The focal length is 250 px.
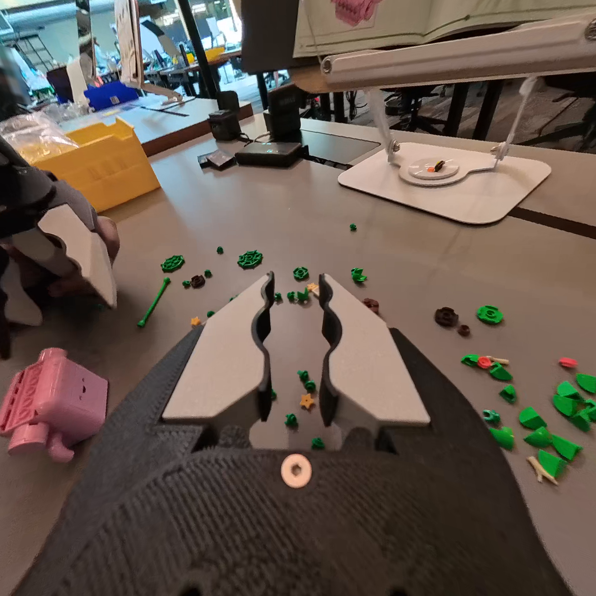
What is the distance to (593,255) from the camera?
0.21 m

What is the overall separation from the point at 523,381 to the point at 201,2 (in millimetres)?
7375

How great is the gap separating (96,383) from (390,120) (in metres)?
3.17

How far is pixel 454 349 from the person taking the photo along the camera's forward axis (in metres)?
0.18

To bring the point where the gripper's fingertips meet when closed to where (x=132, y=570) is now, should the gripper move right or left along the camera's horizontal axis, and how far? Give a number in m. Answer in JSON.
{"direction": "left", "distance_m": 0.025}

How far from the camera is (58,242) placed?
0.647ft

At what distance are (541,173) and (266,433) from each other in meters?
0.41

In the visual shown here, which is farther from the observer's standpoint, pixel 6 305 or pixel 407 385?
pixel 6 305

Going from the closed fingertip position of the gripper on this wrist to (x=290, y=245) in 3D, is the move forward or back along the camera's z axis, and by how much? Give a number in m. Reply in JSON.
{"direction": "forward", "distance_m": 0.148}

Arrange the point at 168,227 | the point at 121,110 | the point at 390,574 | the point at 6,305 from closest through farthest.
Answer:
1. the point at 390,574
2. the point at 6,305
3. the point at 168,227
4. the point at 121,110

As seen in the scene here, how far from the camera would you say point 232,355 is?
0.265 feet

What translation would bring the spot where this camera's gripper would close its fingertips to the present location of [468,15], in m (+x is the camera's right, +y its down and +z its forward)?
(0.125, -0.192, 0.030)

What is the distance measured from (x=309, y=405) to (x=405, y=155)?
401 millimetres

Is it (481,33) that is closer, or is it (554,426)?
(554,426)

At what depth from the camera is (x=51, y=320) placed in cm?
28.8

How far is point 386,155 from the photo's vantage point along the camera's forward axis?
1.346 ft

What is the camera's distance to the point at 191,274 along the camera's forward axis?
29.8 centimetres

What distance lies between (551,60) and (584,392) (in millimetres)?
222

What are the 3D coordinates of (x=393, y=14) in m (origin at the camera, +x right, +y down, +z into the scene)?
(0.081, -0.240, 0.212)

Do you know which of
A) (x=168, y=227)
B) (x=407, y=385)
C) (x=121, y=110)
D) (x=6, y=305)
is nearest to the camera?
(x=407, y=385)

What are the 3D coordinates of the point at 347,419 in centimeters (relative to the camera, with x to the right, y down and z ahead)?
(1.4, 3.5, 7.1)

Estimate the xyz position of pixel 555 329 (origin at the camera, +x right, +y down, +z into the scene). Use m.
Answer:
(0.182, 0.022, 0.177)

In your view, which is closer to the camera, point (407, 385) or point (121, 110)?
point (407, 385)

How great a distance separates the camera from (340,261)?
26.6 cm

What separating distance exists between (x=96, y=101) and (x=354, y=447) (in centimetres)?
224.5

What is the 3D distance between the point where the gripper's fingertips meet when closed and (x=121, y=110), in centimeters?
171.1

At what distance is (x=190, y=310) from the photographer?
0.26 m
